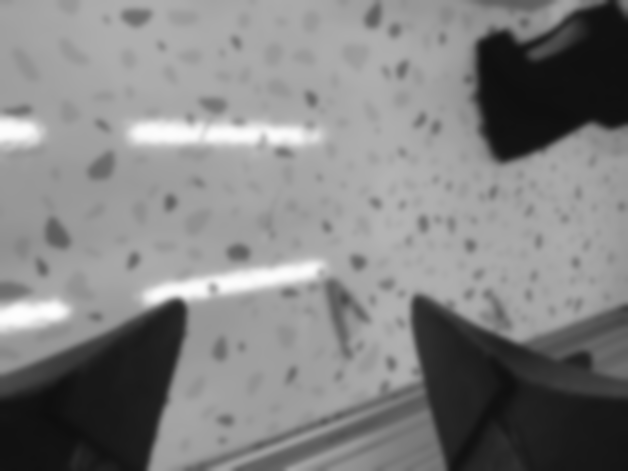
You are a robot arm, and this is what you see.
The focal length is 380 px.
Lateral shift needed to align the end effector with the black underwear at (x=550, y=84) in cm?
24.5 cm right
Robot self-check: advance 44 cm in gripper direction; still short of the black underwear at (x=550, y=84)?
nope
